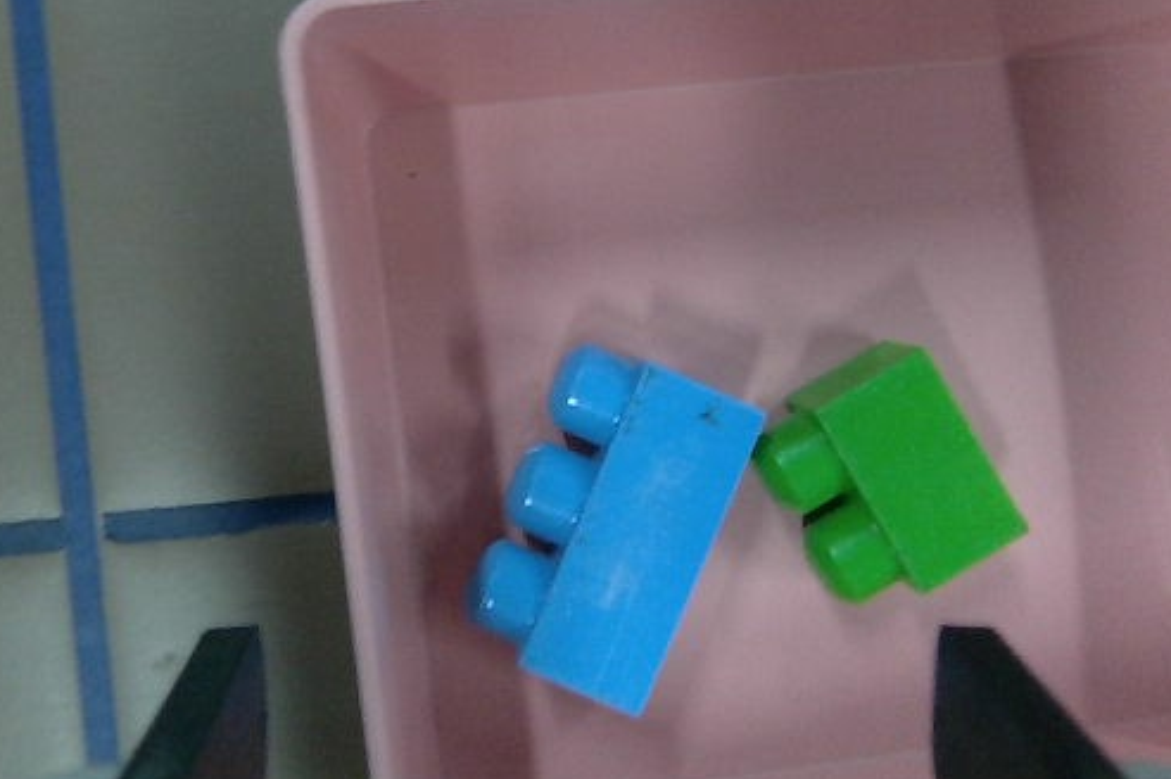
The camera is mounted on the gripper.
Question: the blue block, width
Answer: Around 5.8 cm, I'd say.

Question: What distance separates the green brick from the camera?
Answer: Approximately 31.3 cm.

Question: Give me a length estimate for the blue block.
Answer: It's about 9.1 cm long.

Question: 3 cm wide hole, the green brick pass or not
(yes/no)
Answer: No.

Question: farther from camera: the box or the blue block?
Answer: The box.

